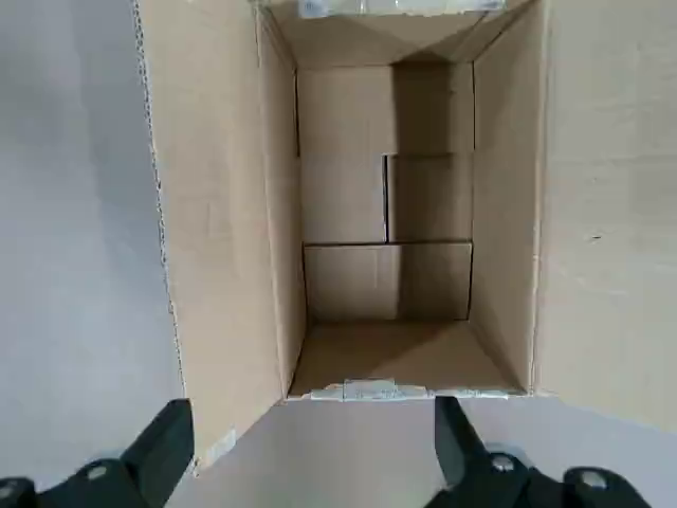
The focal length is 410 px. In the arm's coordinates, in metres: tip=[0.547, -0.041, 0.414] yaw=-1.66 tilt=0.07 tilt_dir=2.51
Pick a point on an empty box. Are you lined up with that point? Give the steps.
Empty box: at (386, 274)
Where the gripper would land: (345, 244)
Offset right in the picture ~ 0.056 m
Offset up in the picture ~ -0.041 m
Picture right, in the arm's axes = (cos(yaw), sin(yaw)) = (cos(-1.66), sin(-1.66)) = (-0.089, -0.996)
Picture up, in the arm's axes = (-sin(yaw), cos(yaw)) = (0.996, -0.089)
Move = offset right * picture right + offset up * picture up = 0.056 * (-0.089, -0.996) + (-0.041) * (0.996, -0.089) = (-0.046, -0.052) m
Goal = tip + move = (0.547, -0.041) + (-0.046, -0.052) = (0.501, -0.093) m
Distance to move = sqrt((-0.046)**2 + (-0.052)**2) = 0.069 m
Lined up (within 0.02 m)? 0.069 >= 0.02, so no
